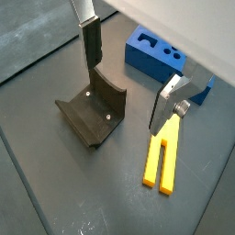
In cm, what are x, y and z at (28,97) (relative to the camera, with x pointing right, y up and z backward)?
(-22.4, 3.8, -37.0)

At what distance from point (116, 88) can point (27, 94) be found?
0.246 m

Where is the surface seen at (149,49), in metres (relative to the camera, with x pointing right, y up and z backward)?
(0.091, 0.137, -0.380)

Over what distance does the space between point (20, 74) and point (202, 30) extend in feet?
1.531

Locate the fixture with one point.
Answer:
(92, 115)

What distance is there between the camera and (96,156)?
303 mm

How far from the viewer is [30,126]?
1.093 feet

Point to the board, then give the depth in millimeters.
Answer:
[147,66], 394 millimeters

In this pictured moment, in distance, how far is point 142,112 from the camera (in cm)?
35.3

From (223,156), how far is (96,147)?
10.73 inches

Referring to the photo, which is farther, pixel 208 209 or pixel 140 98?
pixel 140 98

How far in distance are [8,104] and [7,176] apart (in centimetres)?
16.4

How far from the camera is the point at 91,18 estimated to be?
140mm

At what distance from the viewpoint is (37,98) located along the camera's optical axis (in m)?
0.369

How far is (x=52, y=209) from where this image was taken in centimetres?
25.7

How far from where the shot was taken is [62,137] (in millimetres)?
322

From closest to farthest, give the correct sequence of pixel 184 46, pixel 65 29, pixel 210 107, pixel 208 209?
pixel 184 46 < pixel 208 209 < pixel 210 107 < pixel 65 29

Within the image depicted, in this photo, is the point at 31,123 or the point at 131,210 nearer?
the point at 131,210

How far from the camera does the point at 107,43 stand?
47.1cm
